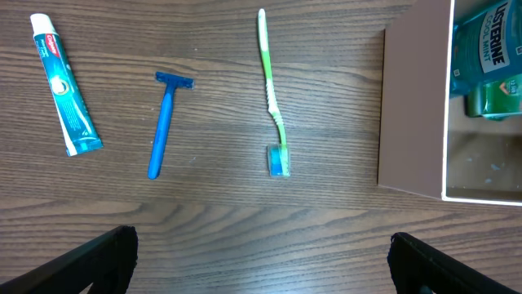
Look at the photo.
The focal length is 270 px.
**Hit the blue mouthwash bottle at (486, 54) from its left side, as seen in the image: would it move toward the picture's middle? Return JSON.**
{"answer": "no"}

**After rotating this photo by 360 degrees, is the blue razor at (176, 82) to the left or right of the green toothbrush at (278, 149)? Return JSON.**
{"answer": "left"}

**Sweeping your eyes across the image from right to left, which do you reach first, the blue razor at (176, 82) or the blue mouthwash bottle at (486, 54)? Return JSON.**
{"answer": "the blue mouthwash bottle"}

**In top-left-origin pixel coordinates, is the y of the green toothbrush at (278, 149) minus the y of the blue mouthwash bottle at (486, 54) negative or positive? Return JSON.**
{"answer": "positive"}

